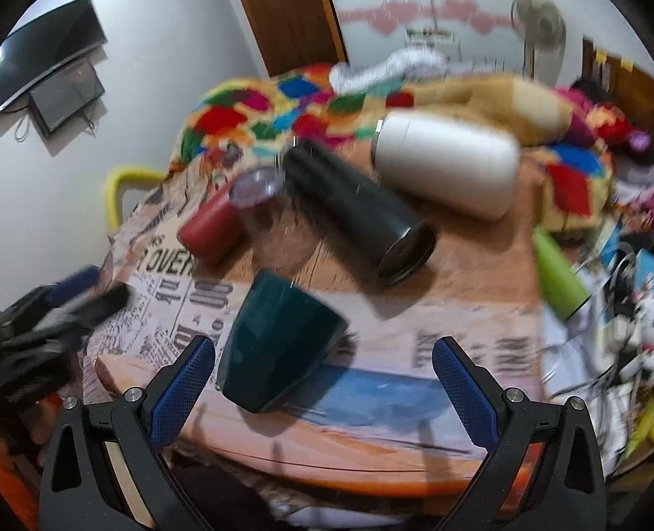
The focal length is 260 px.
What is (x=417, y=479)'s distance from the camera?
12.7 cm

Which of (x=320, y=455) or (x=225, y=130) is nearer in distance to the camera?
(x=320, y=455)

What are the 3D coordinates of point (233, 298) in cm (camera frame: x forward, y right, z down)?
(25.3, -9.5, 3.4)

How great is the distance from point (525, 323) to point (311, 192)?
0.738 feet

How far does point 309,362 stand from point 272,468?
0.10 meters

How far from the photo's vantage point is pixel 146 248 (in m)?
0.36

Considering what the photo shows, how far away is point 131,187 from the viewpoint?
1116 millimetres

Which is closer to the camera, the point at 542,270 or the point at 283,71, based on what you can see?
the point at 542,270

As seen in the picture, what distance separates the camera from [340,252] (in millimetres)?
252

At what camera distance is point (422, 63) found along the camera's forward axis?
576 millimetres

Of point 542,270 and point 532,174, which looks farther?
point 532,174

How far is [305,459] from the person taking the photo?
15.4 cm

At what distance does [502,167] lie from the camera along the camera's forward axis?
0.17 meters

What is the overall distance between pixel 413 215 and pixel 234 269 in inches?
7.66

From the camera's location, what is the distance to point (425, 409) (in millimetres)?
156

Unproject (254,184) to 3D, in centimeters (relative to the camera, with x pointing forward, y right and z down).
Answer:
(21.3, -6.2, -7.0)

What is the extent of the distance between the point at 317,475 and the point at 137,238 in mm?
631

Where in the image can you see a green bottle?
[560, 275]

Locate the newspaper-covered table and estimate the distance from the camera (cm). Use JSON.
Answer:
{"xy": [414, 283], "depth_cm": 21.3}

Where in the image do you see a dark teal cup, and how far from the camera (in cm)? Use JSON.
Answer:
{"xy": [279, 338], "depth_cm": 14.2}
